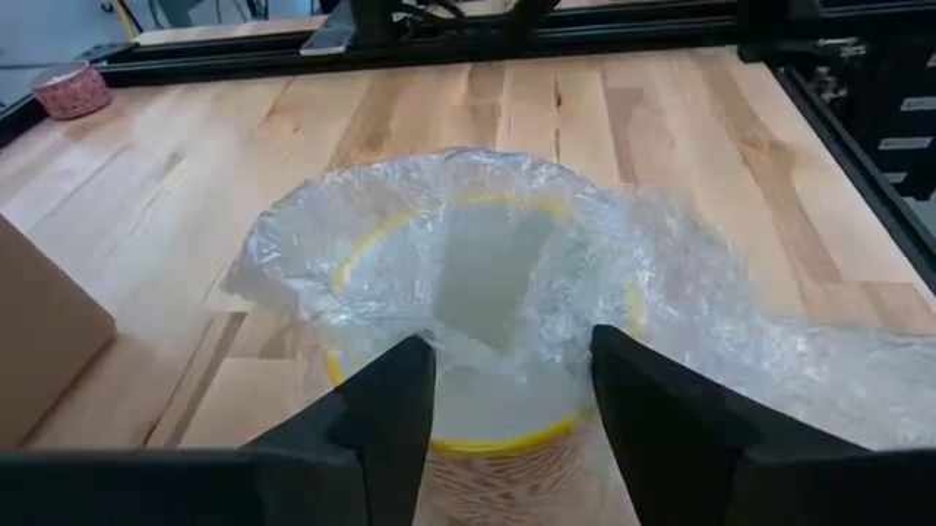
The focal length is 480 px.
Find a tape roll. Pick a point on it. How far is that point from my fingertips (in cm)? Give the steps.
Where the fingertips would meet: pixel (515, 350), depth ≈ 11.0 cm
Tape roll: pixel (70, 91), depth ≈ 44.8 cm
Forward = object depth − fingertip depth = 44.8 − 11.0 = 33.8 cm
Right of the fingertips ≈ -39.3 cm
Down from the fingertips ≈ -18.8 cm
Total distance = √(forward² + right² + down²) = √(33.8² + (-39.3)² + (-18.8)²) = 55.1 cm
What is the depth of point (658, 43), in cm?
42.4
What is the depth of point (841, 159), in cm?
30.2
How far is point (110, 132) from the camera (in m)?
0.428
